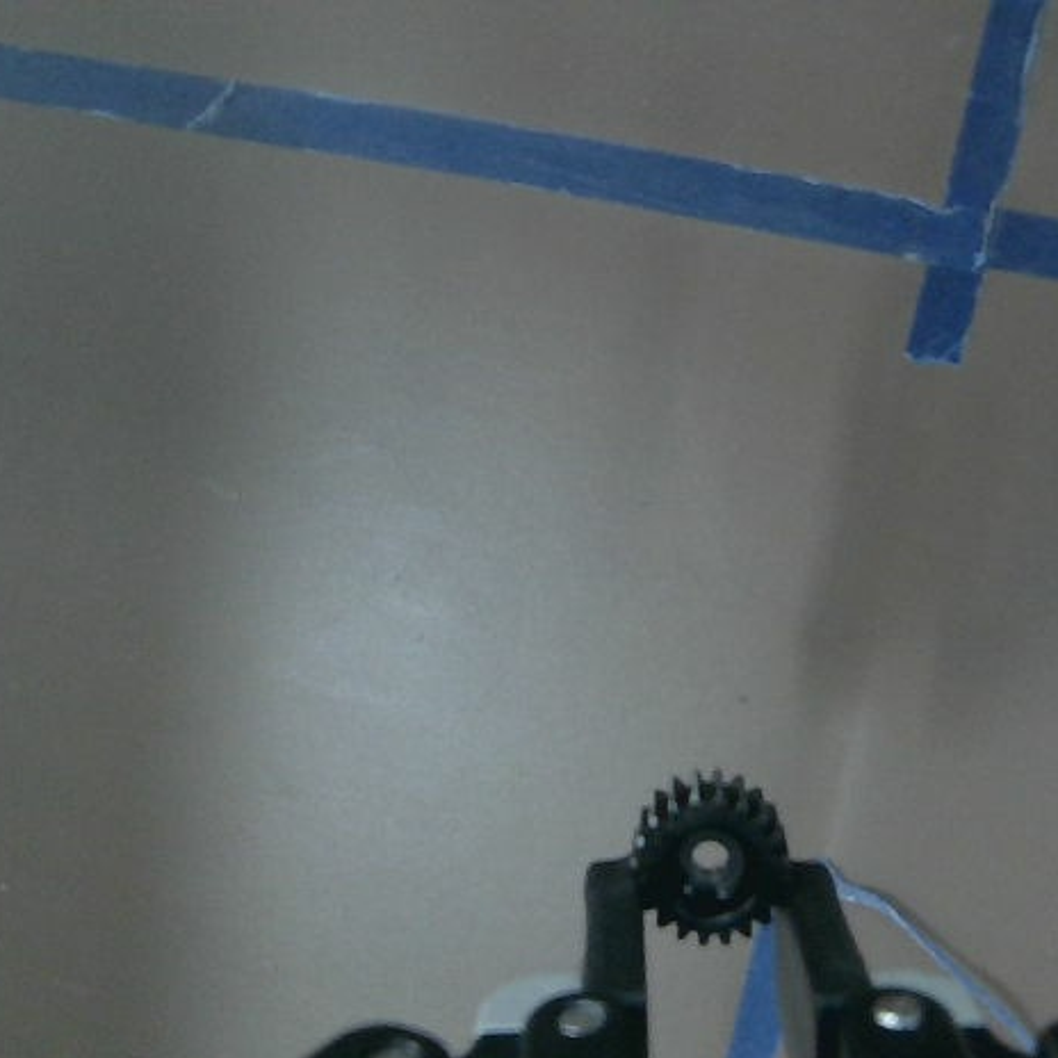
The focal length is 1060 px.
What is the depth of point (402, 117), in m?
0.193
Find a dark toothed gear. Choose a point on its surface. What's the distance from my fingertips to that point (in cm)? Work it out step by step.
Where the fingertips would meet: at (707, 929), depth: about 16.0 cm
Dark toothed gear: at (712, 867), depth: about 16.8 cm
Forward = object depth - fingertip depth = 16.8 - 16.0 = 0.8 cm
Right of the fingertips: about 0.1 cm
Down from the fingertips: about -0.7 cm
Straight-line distance = sqrt(forward^2 + right^2 + down^2) = sqrt(0.8^2 + 0.1^2 + (-0.7)^2) = 1.1 cm
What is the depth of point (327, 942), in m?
0.235
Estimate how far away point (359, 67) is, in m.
0.192
